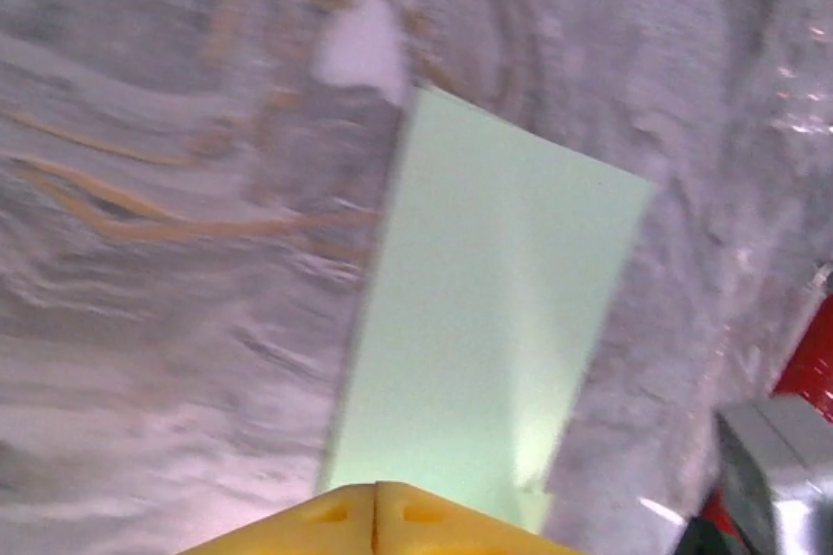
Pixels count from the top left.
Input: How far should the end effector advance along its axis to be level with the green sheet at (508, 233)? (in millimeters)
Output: Around 74 mm forward.
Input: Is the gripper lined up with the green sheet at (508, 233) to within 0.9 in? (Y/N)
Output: N
